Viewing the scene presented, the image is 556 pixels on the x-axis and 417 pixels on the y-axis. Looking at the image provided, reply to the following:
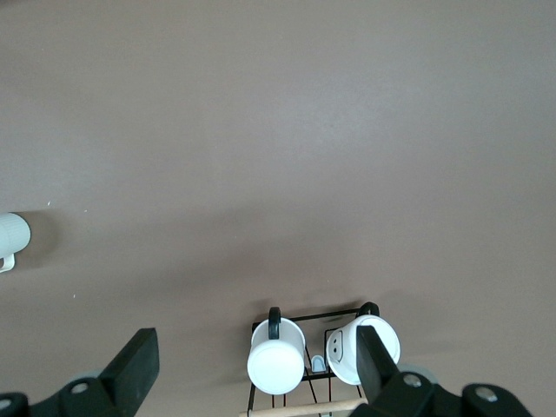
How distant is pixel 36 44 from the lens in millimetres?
581

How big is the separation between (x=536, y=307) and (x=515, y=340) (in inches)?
3.04

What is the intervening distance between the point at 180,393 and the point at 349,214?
1.634 ft

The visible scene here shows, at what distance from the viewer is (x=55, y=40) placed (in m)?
0.579

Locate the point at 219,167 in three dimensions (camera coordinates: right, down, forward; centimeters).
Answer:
(-11.0, -7.7, 60.8)

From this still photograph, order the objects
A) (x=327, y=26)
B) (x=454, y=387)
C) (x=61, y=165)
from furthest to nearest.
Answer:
(x=454, y=387), (x=61, y=165), (x=327, y=26)

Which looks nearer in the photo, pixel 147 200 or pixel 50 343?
pixel 147 200

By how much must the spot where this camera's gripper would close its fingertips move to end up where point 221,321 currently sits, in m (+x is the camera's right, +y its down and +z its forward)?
(-0.104, 0.159, 0.490)

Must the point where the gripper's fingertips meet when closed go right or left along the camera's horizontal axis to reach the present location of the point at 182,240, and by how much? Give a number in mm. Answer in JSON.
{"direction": "left", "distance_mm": 172}

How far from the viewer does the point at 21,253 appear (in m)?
0.639

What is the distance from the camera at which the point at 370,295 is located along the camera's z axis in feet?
2.100

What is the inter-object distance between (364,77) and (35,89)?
0.582 metres

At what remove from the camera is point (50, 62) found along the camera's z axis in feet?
1.920

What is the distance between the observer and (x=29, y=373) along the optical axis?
68.0 centimetres

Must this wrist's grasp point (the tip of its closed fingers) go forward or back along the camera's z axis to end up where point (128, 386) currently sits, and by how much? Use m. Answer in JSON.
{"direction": "back", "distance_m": 0.044}

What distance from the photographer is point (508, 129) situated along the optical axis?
586 mm

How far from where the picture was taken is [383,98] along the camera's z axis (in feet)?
1.913

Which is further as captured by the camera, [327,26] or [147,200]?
[147,200]

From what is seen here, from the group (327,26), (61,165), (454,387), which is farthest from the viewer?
(454,387)

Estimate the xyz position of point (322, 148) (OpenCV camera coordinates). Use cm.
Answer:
(7.6, -11.0, 59.9)

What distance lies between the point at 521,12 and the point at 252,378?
735 millimetres

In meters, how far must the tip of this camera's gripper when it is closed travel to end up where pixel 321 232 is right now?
0.468

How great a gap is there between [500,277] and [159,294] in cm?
65.1

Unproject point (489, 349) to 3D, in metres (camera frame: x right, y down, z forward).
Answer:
(0.410, 0.274, 0.652)

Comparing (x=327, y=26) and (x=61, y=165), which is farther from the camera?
(x=61, y=165)

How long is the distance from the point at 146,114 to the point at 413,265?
0.562m

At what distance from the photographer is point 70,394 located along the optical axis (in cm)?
10.0
